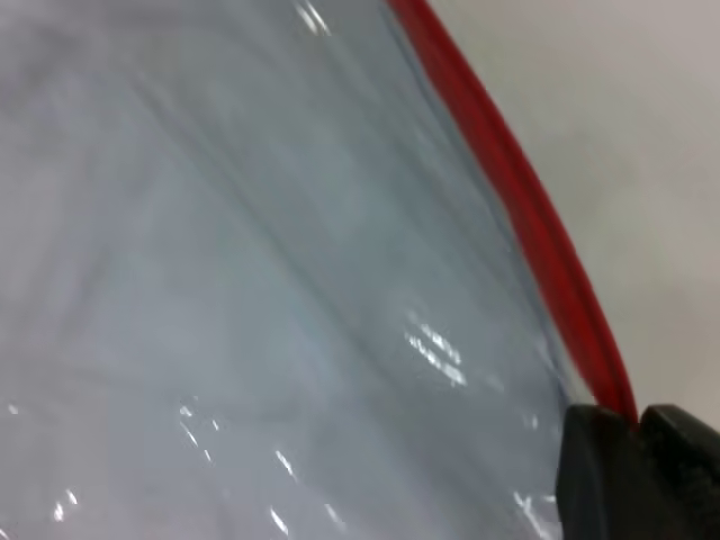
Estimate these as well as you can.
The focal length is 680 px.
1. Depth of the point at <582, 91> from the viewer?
around 10.9 inches
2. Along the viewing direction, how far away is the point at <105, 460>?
around 9.1 inches
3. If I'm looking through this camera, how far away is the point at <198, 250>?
around 9.7 inches
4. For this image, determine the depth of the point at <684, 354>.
around 10.0 inches
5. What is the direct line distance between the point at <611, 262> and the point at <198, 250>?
around 6.0 inches
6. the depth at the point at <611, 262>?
around 10.2 inches
